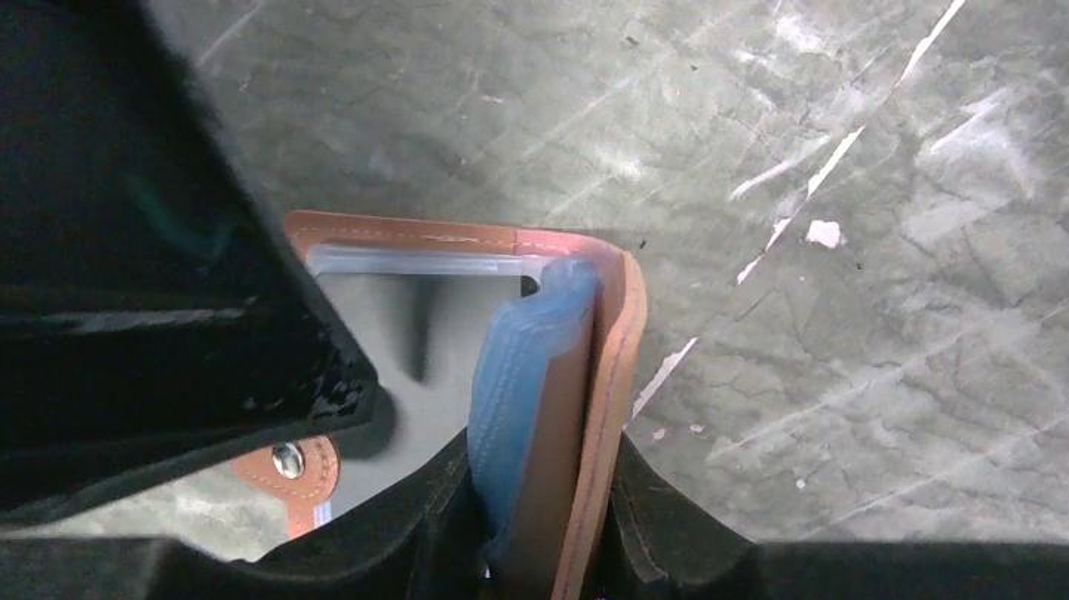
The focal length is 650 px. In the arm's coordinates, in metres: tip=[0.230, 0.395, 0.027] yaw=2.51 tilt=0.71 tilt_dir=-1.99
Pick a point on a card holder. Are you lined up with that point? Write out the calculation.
Card holder: at (537, 596)
Where the gripper would land if it went straight down: (556, 416)
Offset right in the picture: about 0.007 m (as if seen from straight overhead; perspective puts the point's pixel left of the landing spot)
Offset up in the picture: about -0.017 m
Picture right, in the arm's axes = (cos(yaw), sin(yaw)) = (cos(2.51), sin(2.51)) = (-0.807, 0.590)
Picture up, in the arm's axes = (-sin(yaw), cos(yaw)) = (-0.590, -0.807)
Move = offset right * picture right + offset up * picture up = 0.007 * (-0.807, 0.590) + (-0.017) * (-0.590, -0.807) = (0.004, 0.018) m
Goal = tip + move = (0.230, 0.395) + (0.004, 0.018) = (0.234, 0.413) m
Distance to move = sqrt(0.004^2 + 0.018^2) = 0.018 m
Lined up (within 0.02 m)? 0.018 < 0.02, so yes
